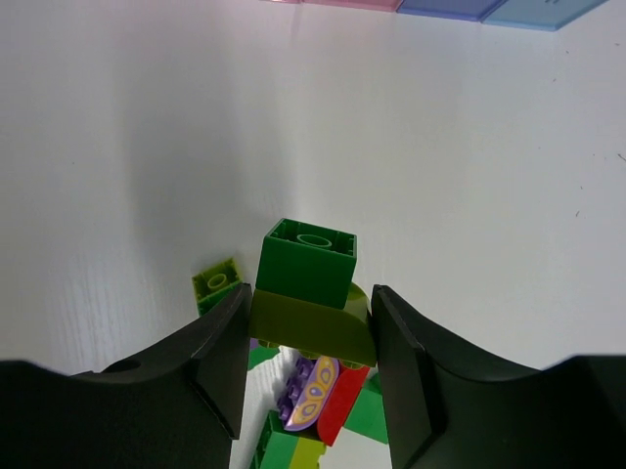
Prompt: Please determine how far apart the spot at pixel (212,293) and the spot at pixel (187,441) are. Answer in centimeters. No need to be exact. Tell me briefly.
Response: Looks like 18 centimeters.

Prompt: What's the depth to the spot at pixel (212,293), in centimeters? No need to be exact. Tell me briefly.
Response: Looks like 24 centimeters.

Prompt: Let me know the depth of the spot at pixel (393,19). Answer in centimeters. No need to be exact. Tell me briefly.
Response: Around 30 centimeters.

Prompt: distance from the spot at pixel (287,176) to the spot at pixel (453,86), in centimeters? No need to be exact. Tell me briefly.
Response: Straight line: 16 centimeters.

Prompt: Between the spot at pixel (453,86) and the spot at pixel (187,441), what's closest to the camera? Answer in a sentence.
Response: The spot at pixel (187,441) is closest.

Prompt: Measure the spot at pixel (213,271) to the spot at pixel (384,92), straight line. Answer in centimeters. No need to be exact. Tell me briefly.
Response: Somewhere around 19 centimeters.

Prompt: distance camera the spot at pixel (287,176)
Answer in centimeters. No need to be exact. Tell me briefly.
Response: Looks like 28 centimeters.

